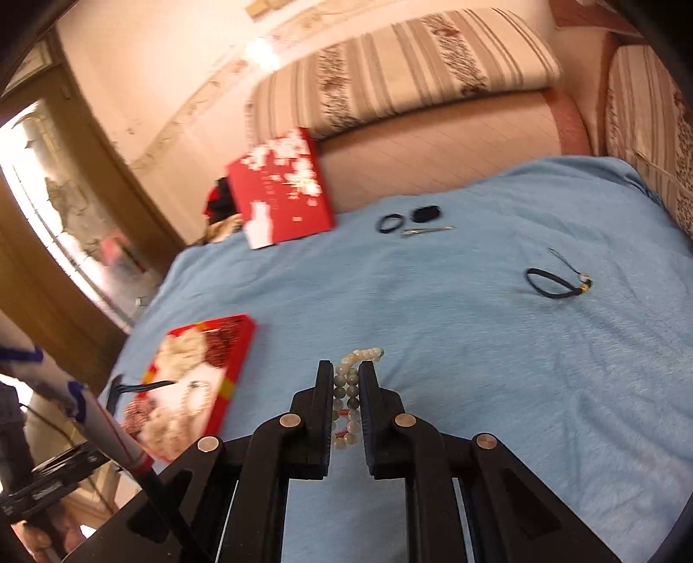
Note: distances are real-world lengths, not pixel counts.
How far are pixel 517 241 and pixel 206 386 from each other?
50.1 cm

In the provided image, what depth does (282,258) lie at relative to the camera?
1.786ft

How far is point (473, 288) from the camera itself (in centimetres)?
28.9

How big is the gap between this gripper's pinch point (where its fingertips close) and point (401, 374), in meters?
0.153

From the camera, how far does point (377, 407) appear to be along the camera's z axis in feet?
0.274

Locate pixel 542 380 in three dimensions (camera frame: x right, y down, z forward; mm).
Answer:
(181, 73, 182)

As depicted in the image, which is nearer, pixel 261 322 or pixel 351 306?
pixel 351 306

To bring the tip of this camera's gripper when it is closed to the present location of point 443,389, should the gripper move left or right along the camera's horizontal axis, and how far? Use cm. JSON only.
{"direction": "right", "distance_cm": 9.5}

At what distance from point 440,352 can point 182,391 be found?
1.337ft

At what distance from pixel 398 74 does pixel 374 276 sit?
40.9 centimetres

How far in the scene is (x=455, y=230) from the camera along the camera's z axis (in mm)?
373

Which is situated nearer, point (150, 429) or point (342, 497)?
point (342, 497)

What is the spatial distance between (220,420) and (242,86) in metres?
0.979

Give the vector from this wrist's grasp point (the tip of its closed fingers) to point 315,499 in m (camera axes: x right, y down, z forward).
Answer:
(-0.027, 0.152, 0.069)

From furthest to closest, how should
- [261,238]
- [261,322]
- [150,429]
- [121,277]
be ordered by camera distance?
[121,277], [261,238], [261,322], [150,429]

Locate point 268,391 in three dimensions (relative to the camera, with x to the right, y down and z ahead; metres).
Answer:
(-0.095, 0.119, 0.319)

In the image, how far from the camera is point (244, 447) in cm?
6.7

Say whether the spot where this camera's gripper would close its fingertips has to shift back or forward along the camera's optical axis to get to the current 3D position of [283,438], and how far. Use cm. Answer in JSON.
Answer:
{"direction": "back", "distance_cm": 6.2}

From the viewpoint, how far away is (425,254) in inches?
14.30

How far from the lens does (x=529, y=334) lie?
0.715 feet

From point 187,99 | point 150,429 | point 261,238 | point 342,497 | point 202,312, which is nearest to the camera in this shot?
point 342,497

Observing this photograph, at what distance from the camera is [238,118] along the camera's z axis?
2.465 ft

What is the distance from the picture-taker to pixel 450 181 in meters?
0.492

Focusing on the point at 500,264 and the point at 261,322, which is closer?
the point at 500,264

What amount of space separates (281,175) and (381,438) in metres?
0.559

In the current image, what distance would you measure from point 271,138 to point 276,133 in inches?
0.70

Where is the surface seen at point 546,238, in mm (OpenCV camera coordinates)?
(275, -82, 274)
